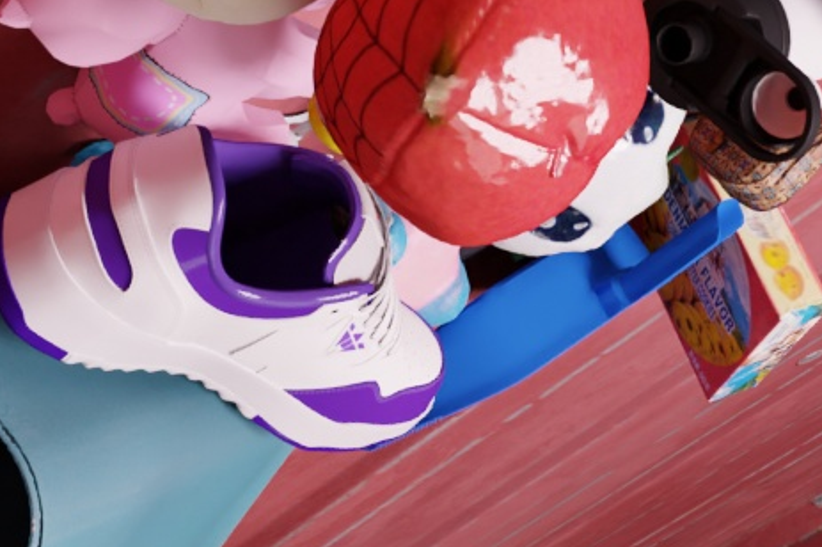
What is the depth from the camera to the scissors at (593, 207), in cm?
98.3
